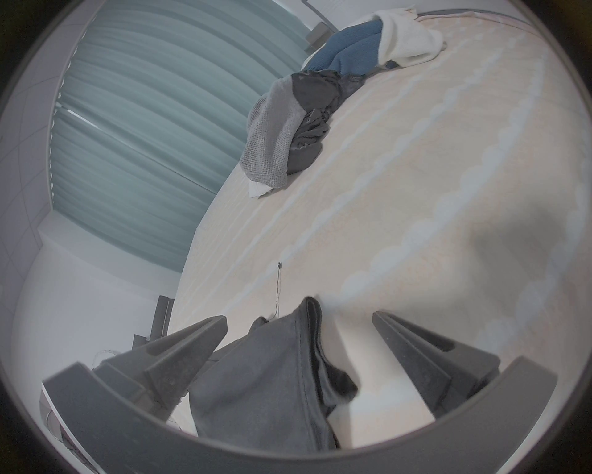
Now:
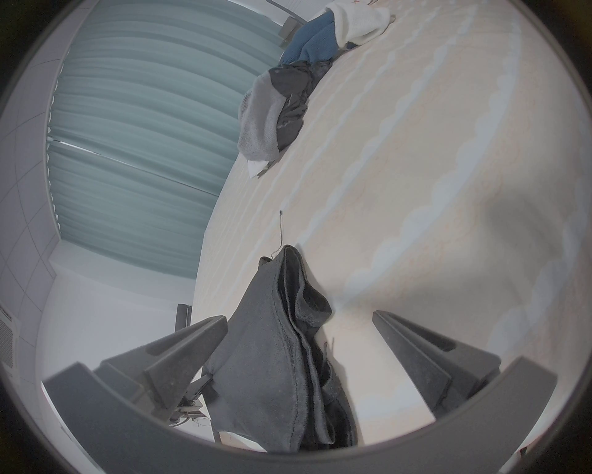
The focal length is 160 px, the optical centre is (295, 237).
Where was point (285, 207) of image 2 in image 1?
[286, 260]
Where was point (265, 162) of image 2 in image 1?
[268, 187]
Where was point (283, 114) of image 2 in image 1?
[300, 132]
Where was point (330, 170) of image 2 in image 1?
[354, 241]
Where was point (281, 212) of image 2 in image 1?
[280, 265]
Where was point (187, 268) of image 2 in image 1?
[174, 260]
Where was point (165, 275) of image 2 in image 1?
[150, 264]
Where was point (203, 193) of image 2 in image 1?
[200, 188]
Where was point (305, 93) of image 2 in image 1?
[328, 110]
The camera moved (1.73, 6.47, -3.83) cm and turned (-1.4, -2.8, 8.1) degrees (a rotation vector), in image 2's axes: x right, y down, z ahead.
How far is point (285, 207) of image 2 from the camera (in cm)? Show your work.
In image 1: (286, 260)
Lens distortion: small
Corrected for the turn = (286, 260) rotated by (1.4, 2.8, -8.1) degrees = (297, 256)
Shift in y = 256 - 207 = 49 px
Pixels from centre = 256 - 237 = 19 px
Depth = (focal length * move down - pixels from centre * move ahead) / shift = (160 * 6.47 - 19 * (-3.83)) / 49 = (1035.2 - (-72.77)) / 49 = 1107.97 / 49 = 22.6 cm
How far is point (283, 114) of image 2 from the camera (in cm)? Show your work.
In image 1: (300, 132)
Lens distortion: too large to triangulate
Depth ~ 26.3 cm
